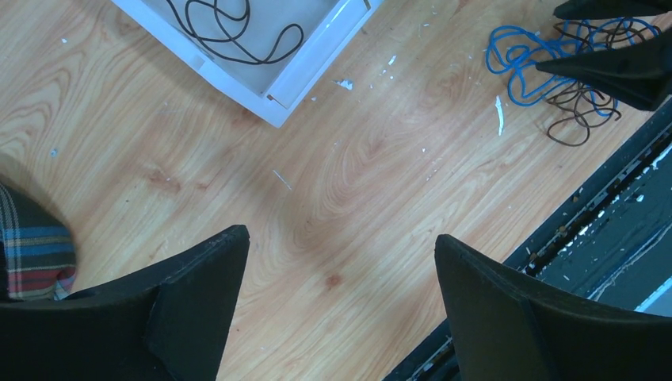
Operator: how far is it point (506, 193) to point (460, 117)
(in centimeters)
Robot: 8.6 cm
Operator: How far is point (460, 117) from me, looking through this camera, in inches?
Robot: 11.5 in
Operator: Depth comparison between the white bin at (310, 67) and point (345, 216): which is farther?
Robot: point (345, 216)
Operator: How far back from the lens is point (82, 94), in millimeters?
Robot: 254 mm
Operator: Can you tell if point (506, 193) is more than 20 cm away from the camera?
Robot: yes
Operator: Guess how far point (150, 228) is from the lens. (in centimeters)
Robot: 28.4 cm
